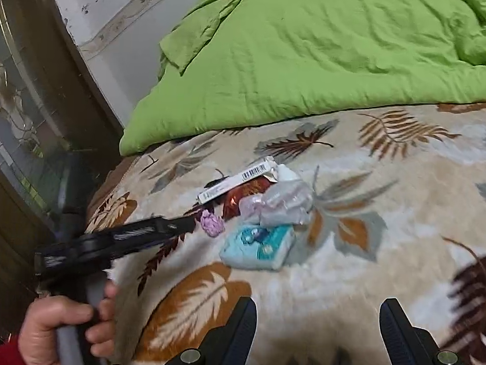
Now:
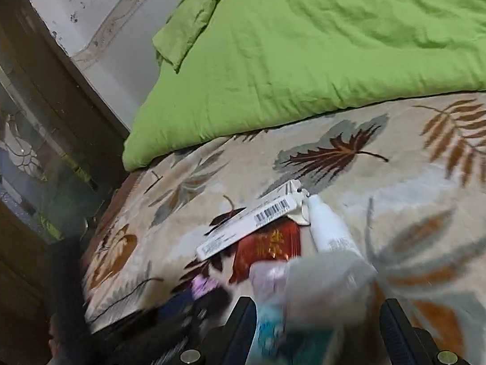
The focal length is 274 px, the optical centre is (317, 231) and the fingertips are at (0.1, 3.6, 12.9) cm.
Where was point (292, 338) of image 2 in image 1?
[263, 232]
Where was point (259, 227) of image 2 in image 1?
[244, 182]
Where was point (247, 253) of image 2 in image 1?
[236, 195]
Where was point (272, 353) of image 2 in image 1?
[250, 241]
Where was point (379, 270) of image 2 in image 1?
[318, 202]
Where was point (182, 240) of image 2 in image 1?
[181, 197]
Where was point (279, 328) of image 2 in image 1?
[255, 230]
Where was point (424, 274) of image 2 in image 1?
[347, 204]
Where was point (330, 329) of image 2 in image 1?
[286, 224]
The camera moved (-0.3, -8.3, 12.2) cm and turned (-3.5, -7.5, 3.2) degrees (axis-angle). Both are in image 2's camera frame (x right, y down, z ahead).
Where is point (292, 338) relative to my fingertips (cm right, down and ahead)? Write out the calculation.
Match in image 1: (263, 232)
Lens distortion: small
With the camera's turn undone = (263, 232) rotated by (3.5, 7.5, -3.2) degrees = (299, 217)
Shift in y = 217 - 338 = -121 px
Pixels from centre = 217 - 231 = -14 px
Depth = (focal length * move down - pixels from centre * move ahead) / shift = (274 * (-8.3) - (-14) * 12.2) / (-121) = (-2274.2 - (-170.8)) / (-121) = -2103.4 / (-121) = 17.4 cm
Right of the camera ~ -1.7 cm
Down from the camera ~ 7.1 cm
From the fingertips = (right, down, depth) - fingertips = (-1.7, 7.1, 17.4) - (0.1, 3.6, 12.9) = (-1.8, 3.5, 4.5) cm
Between the fingers? no
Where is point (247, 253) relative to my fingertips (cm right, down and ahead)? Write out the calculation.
Match in image 1: (236, 195)
Lens distortion: small
With the camera's turn undone = (236, 195) rotated by (3.5, 7.5, -3.2) degrees = (271, 183)
Shift in y = 183 - 253 = -70 px
Pixels from centre = 183 - 231 = -48 px
Depth = (focal length * move down - pixels from centre * move ahead) / shift = (274 * (-8.3) - (-48) * 12.2) / (-70) = (-2274.2 - (-585.6)) / (-70) = -1688.6 / (-70) = 24.1 cm
Right of the camera = (x - centre x) * depth / focal length = (247 - 317) * 24.1 / 274 = -6.2 cm
Down from the camera = (y - centre y) * depth / focal length = (253 - 231) * 24.1 / 274 = 1.9 cm
From the fingertips = (right, down, depth) - fingertips = (-6.2, 1.9, 24.1) - (0.1, 3.6, 12.9) = (-6.3, -1.7, 11.2) cm
Between the fingers? no
